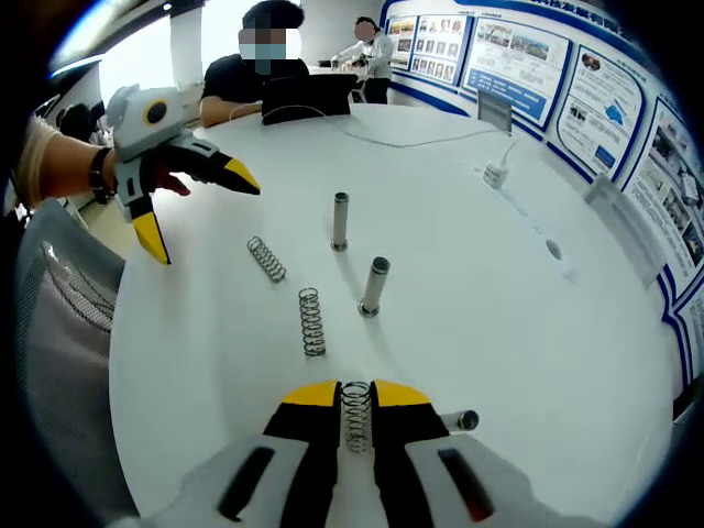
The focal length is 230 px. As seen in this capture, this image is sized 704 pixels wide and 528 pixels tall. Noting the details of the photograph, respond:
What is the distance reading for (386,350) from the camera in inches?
6.58

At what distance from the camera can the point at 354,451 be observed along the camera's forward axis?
0.395 feet

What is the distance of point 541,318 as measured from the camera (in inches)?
7.63

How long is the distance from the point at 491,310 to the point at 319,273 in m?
0.167

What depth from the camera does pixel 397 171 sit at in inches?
12.89

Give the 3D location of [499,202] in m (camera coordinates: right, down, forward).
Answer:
(0.235, -0.114, 0.319)

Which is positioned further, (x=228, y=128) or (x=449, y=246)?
(x=228, y=128)

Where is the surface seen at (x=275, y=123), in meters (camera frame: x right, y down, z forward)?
(-0.193, -0.352, 0.444)

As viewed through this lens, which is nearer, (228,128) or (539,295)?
(539,295)

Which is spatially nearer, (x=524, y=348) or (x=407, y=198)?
(x=524, y=348)

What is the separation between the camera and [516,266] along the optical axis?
235 mm

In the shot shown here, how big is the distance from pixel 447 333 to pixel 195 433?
0.217 metres

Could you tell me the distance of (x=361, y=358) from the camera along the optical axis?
162 millimetres

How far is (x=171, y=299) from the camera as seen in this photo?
0.168 metres

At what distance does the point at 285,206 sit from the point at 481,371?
263 mm

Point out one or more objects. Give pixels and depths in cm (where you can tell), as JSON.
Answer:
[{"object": "laptop", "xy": [309, 98], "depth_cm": 43.5}, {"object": "person", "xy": [255, 68]}]

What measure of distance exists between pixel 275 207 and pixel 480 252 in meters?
0.243

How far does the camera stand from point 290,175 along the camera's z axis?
29.6cm
